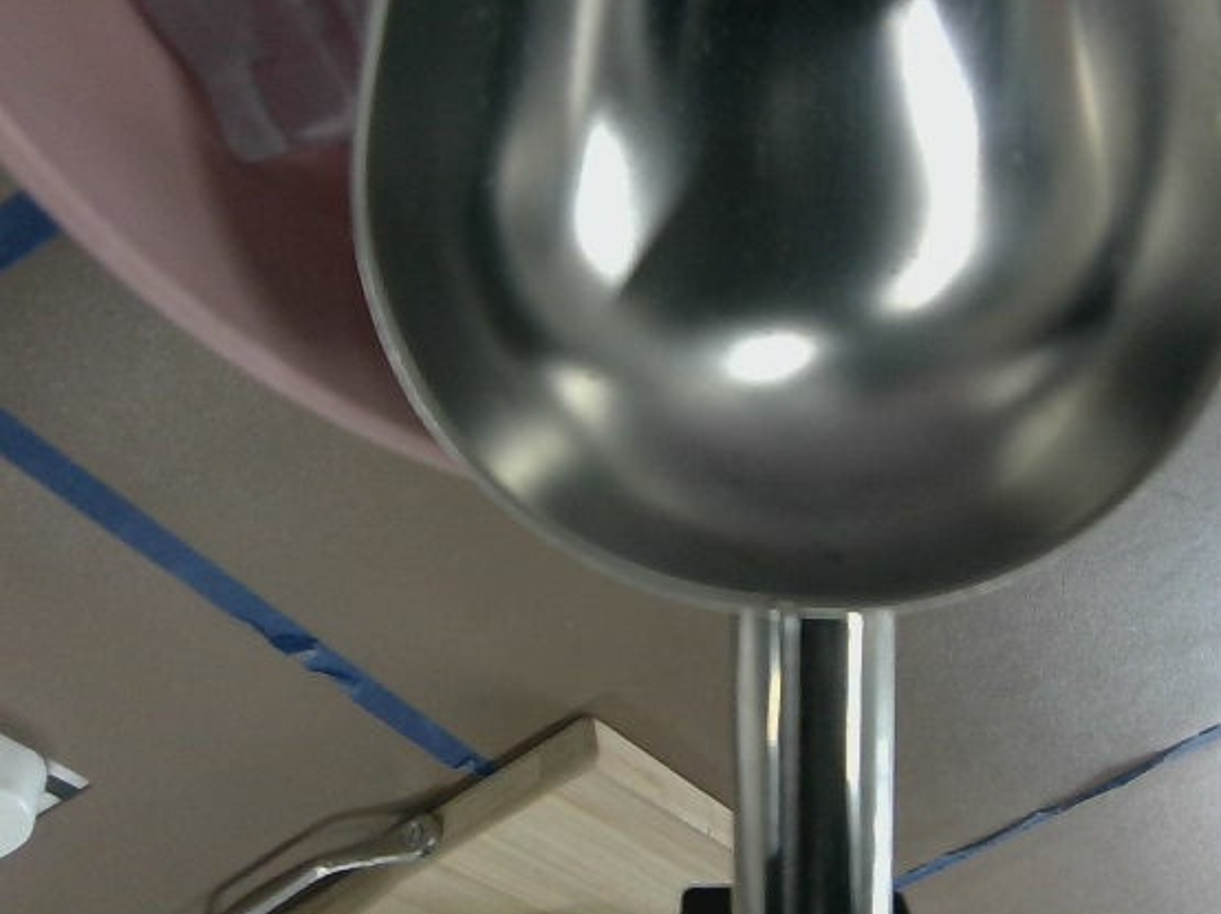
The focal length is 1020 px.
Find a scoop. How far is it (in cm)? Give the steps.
Pixel: (816, 214)
Opposite edges: (413, 400), (1204, 400)
Size in pixels = 1204 − 413 = 791 px
True size ≈ 8.4 cm
Depth = focal length × true size ÷ size in pixels = 1020 × 8.4 ÷ 791 = 10.8 cm
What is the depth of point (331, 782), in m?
0.313
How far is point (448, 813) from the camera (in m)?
0.324
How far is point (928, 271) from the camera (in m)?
0.118
